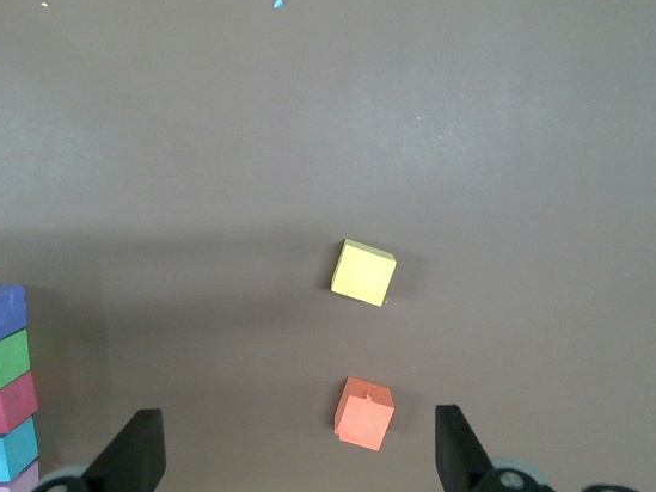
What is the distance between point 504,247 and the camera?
0.595 meters

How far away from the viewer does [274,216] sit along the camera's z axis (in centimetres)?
59.8

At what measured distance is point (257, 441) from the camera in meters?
0.647

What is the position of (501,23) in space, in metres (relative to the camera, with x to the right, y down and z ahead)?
(0.210, -0.270, 0.554)

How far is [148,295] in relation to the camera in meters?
0.619

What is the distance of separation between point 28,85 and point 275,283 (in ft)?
1.316

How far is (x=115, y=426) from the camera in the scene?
0.649m

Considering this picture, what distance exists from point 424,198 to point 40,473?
0.667 m

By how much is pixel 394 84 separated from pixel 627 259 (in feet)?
1.239

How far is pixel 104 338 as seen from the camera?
2.068ft

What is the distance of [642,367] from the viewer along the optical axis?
2.018 feet

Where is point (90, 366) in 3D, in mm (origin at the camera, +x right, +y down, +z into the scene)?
(-328, 166, 637)

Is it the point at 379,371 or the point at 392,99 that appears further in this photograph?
the point at 379,371

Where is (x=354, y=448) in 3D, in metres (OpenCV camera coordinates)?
(0.037, 0.283, 0.645)

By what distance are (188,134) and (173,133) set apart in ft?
0.060

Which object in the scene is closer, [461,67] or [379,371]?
[461,67]

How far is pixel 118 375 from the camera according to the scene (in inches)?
25.10

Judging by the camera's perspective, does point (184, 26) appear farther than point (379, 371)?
No

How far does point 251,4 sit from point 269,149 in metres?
0.176

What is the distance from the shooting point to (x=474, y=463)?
114 millimetres

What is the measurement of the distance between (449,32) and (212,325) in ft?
1.576
